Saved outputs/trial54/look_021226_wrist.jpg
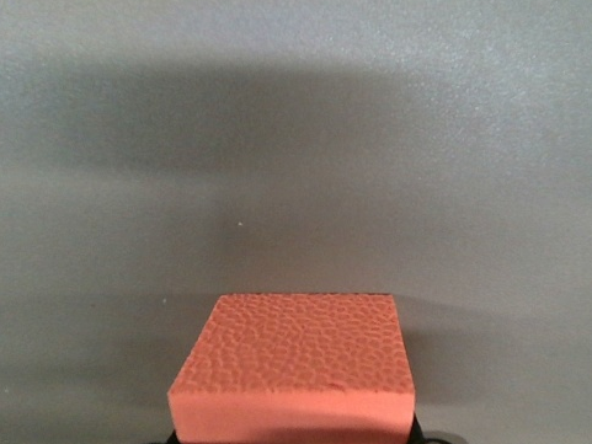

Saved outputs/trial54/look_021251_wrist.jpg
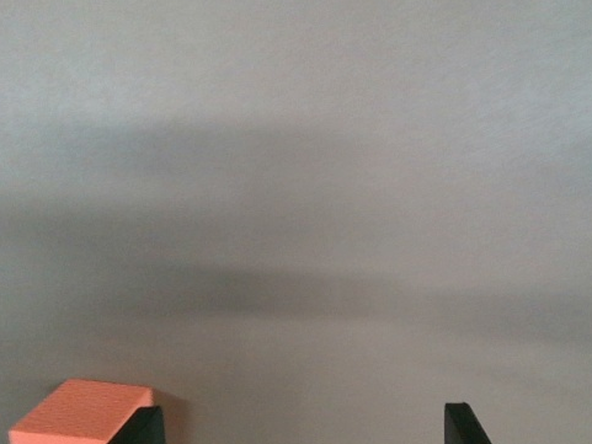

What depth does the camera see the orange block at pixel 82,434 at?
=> ~28.4 cm
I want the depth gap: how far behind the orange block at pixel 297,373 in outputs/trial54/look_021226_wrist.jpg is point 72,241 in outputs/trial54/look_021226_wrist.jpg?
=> ~4.8 cm
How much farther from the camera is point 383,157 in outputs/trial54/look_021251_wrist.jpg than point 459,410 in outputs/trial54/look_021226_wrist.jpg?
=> 10.7 cm
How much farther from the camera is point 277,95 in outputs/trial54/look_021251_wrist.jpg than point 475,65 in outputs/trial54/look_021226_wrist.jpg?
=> 14.0 cm
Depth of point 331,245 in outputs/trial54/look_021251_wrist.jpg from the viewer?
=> ~29.5 cm
